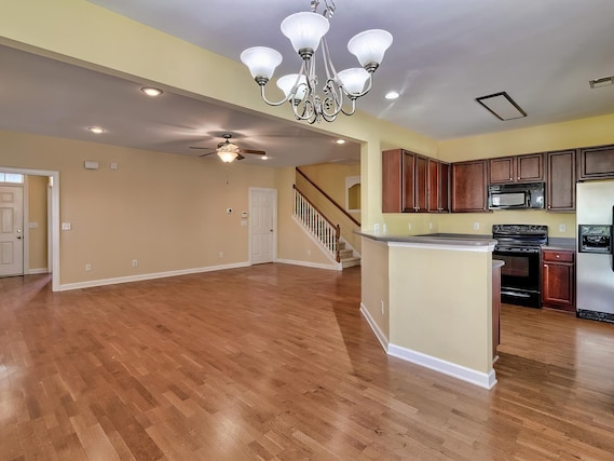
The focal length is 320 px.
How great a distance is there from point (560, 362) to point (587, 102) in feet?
10.1

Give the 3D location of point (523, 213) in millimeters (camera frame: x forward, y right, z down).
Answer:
(5058, 3429, -273)

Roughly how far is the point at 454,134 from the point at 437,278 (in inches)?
139

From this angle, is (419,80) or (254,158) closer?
(419,80)

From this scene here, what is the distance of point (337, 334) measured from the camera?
356 cm

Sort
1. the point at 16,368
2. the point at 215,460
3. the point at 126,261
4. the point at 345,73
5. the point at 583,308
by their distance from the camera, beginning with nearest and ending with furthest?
the point at 215,460
the point at 345,73
the point at 16,368
the point at 583,308
the point at 126,261

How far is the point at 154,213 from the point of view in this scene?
22.6 ft

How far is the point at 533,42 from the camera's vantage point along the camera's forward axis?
2.52 meters

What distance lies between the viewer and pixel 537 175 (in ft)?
15.4

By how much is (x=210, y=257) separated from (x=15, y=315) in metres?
3.85

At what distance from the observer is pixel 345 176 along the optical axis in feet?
28.9

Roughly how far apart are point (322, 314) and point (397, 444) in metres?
2.48

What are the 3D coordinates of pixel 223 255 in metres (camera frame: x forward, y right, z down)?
(8.06, -2.06, 0.62)

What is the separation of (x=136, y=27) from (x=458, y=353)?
3424 mm

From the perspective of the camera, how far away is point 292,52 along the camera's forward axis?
2.70m

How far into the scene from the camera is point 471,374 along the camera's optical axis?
2.48 meters

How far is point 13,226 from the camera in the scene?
725 centimetres

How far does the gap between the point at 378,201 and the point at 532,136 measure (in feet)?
8.92

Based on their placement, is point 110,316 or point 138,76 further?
point 110,316

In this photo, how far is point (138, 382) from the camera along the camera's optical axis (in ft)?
8.38

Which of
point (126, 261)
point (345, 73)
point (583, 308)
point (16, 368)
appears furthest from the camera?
point (126, 261)

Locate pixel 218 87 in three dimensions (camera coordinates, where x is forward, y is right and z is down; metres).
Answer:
(2.73, -0.74, -1.20)
